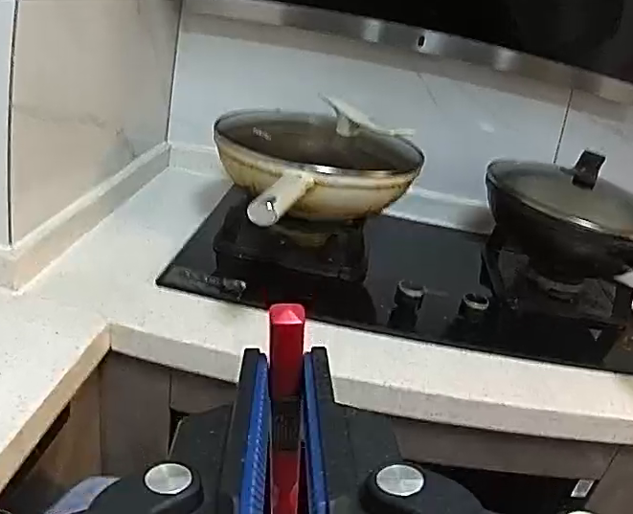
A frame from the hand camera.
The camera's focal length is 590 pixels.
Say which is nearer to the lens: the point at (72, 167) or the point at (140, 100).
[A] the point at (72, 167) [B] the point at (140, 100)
[A] the point at (72, 167)
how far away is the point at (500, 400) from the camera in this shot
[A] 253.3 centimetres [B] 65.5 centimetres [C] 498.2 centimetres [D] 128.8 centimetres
[B] 65.5 centimetres
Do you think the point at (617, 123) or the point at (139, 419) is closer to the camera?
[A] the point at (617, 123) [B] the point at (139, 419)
[B] the point at (139, 419)
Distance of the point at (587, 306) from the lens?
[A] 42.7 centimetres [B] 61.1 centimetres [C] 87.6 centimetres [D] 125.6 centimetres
[C] 87.6 centimetres
